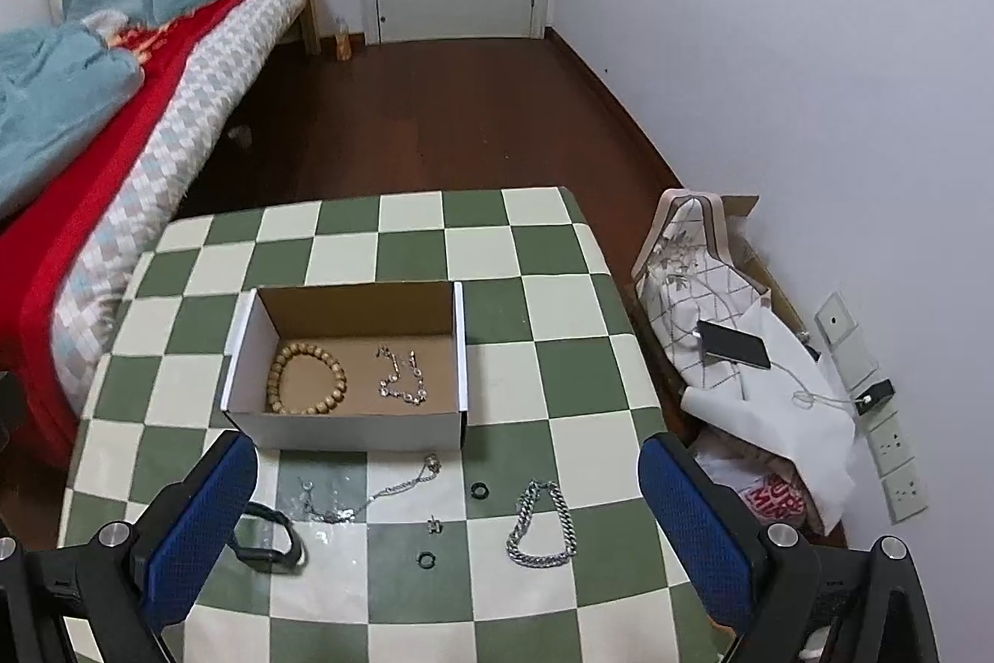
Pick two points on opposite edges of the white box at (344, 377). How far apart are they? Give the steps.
Actual size ≈ 13.6 cm
Endpoints: (344, 285), (344, 450)
Size in pixels = 450 - 285 = 165 px
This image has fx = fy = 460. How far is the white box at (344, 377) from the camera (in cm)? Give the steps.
Distance from the camera = focal length × actual size / size in pixels = 460 × 13.6 / 165 = 37.9 cm
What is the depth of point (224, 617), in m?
0.263
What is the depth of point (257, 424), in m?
0.319
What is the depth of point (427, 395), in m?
0.390
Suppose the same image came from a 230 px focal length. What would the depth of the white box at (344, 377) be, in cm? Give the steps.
Distance from the camera = focal length × actual size / size in pixels = 230 × 13.6 / 165 = 19.0 cm
